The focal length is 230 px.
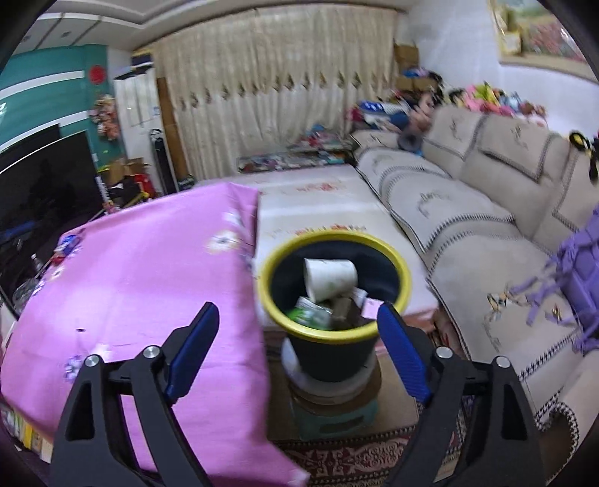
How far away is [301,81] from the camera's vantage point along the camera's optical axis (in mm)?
2243

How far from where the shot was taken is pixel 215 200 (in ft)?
1.590

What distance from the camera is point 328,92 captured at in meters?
2.299

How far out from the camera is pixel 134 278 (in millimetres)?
304

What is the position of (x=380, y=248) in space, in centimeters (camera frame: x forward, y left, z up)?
(38.9, -14.8, -0.6)

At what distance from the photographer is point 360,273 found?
43.6 cm

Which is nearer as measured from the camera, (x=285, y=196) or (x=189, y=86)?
(x=285, y=196)

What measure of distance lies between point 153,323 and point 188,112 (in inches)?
119.12

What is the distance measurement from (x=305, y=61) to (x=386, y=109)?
1.164 meters

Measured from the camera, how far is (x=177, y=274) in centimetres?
30.9

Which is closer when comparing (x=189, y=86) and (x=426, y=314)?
(x=426, y=314)

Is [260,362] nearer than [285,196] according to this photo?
Yes

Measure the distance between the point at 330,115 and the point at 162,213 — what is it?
2.605 metres

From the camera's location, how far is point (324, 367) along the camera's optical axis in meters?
0.384

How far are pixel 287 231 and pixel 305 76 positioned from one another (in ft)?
6.825

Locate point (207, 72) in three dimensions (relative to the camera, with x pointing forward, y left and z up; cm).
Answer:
(208.2, 109.9, 212.8)

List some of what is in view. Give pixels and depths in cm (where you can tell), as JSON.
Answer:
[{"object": "teal stool", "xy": [333, 420], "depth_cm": 45.4}, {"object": "tablecloth", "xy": [131, 300], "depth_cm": 26.5}, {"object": "green-labelled bottle", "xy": [311, 315], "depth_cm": 37.9}, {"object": "paper cup", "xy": [330, 277], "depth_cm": 40.8}, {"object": "beige sofa", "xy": [468, 225], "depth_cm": 76.1}, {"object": "patterned rug", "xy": [356, 461]}]

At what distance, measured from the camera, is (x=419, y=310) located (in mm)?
798
